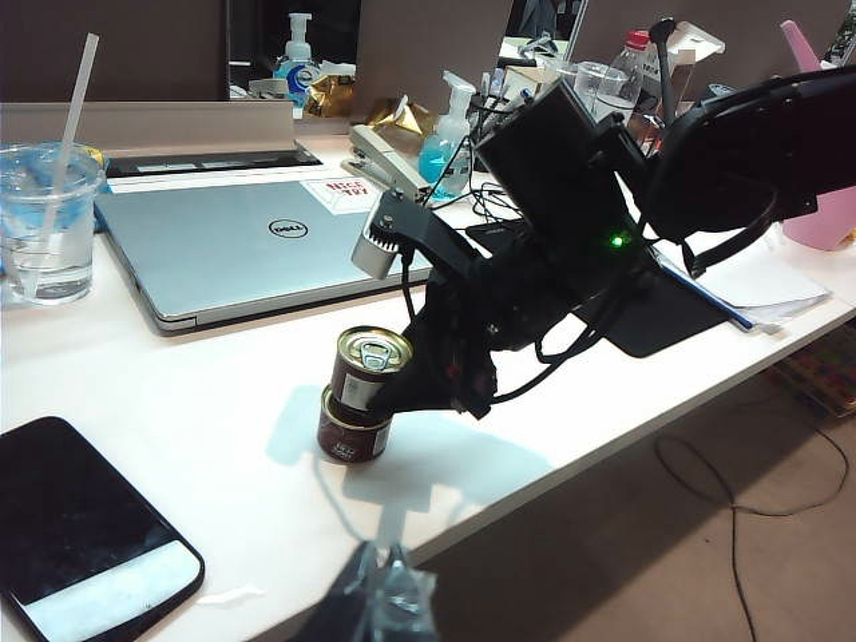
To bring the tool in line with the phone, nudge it left.
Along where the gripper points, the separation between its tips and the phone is 16.0 centimeters.
